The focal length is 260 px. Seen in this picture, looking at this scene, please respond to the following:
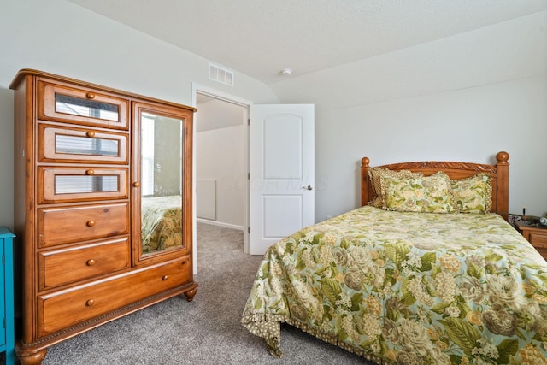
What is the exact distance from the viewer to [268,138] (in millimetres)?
3434

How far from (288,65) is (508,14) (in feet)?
6.34

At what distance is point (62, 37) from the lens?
189 cm

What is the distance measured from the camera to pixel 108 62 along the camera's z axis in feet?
6.97

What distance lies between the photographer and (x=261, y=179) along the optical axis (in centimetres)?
345

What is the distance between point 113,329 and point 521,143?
3.94m

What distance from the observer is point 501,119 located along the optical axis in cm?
271

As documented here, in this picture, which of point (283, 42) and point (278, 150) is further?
point (278, 150)

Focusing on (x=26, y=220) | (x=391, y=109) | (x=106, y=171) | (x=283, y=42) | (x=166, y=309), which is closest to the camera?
(x=26, y=220)

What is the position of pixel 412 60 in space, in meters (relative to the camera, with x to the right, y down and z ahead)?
(1.44, -1.27, 2.71)

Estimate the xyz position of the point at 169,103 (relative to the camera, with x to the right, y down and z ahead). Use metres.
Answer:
(-0.79, -0.60, 2.00)

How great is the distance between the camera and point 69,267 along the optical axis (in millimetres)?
1530

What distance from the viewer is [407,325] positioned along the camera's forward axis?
4.18 feet

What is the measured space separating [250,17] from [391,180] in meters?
2.12

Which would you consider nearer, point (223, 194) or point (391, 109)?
point (391, 109)

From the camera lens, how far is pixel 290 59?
9.37ft

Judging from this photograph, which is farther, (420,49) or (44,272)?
(420,49)

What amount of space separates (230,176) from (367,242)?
12.7 feet

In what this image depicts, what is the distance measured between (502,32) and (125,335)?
3768 mm

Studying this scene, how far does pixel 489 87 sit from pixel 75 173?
3.77 meters

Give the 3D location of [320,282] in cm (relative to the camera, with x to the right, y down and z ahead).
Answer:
(28, 59, 154)

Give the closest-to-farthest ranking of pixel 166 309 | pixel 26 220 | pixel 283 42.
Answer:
pixel 26 220, pixel 166 309, pixel 283 42

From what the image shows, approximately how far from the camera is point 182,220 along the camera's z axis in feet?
7.07
